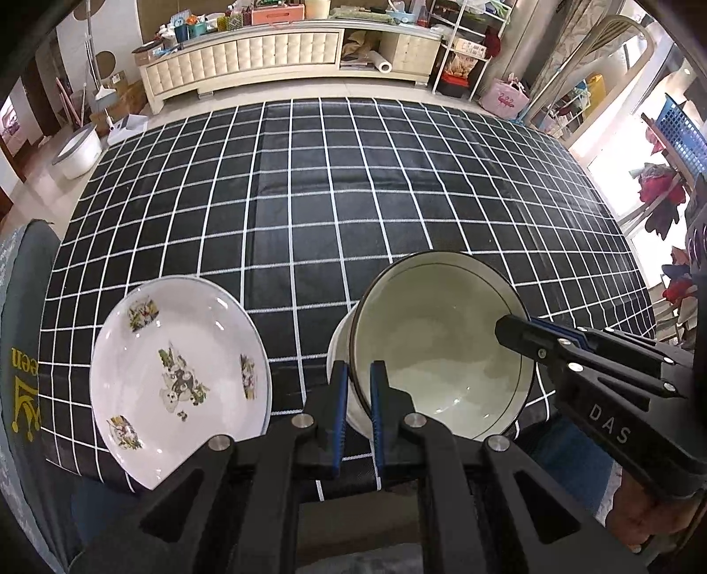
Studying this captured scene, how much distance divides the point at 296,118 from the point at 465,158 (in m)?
0.273

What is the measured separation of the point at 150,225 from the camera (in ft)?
0.817

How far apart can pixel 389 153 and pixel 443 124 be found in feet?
0.555

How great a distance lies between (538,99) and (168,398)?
7.371ft

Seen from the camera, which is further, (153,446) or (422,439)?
(153,446)

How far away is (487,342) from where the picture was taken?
0.134 metres

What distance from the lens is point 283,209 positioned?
0.913ft

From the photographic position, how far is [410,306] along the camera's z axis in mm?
136

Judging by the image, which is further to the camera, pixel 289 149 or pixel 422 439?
pixel 289 149

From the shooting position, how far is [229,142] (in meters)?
0.316

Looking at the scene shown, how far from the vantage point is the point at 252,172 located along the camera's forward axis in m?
0.295

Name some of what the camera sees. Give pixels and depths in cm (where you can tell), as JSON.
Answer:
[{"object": "white grid", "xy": [354, 199], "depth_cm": 29.6}, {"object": "long cream cabinet", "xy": [265, 53]}, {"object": "plain white plate", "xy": [338, 349]}]

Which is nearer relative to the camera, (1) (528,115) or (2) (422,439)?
(2) (422,439)

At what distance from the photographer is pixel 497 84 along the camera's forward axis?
113.4cm

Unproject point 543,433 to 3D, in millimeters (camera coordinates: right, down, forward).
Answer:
(210, 156, 223)

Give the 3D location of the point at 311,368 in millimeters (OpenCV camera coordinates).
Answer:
(-39, 60, 220)

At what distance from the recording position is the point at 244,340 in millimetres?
184

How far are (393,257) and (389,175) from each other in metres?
0.123
